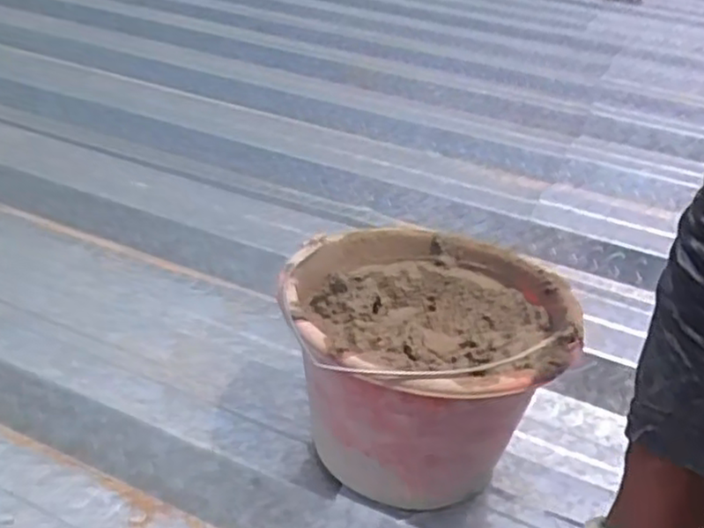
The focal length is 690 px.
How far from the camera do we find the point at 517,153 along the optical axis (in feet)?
4.42

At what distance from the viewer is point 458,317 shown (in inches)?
24.40

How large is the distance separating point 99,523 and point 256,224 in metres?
0.47

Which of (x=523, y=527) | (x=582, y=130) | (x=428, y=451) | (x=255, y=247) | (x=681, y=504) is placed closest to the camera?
(x=681, y=504)

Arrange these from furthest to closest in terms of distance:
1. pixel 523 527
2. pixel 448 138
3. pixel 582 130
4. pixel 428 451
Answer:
pixel 582 130 → pixel 448 138 → pixel 523 527 → pixel 428 451

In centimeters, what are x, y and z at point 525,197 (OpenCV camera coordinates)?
(28.3, -10.9, 112.5)

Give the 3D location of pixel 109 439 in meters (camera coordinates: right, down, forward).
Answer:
(-0.215, 0.155, 0.613)

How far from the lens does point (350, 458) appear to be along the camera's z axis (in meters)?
0.53

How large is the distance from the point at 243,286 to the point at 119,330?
0.21 metres

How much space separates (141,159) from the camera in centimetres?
115.9

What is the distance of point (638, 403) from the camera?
13.57 inches

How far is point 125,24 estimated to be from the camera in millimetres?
1962

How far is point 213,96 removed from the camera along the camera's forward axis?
1503 mm

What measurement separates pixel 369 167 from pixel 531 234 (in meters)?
0.30

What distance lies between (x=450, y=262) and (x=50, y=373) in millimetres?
388

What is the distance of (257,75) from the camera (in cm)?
160.1

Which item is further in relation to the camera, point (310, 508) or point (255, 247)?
point (255, 247)

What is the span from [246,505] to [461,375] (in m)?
0.24

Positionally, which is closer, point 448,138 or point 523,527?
point 523,527

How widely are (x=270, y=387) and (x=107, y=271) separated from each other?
342mm

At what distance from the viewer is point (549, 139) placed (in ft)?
4.65

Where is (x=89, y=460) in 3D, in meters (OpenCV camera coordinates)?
(-0.234, 0.175, 0.618)

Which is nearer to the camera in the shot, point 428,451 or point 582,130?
point 428,451
